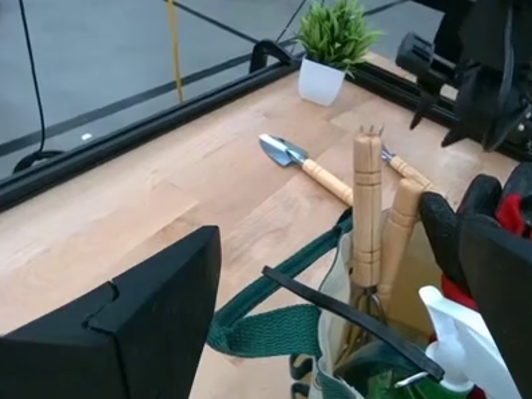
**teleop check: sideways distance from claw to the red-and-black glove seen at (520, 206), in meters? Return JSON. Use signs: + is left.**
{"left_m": -0.119}

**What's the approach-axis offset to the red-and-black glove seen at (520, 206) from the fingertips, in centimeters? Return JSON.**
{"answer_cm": 13.1}

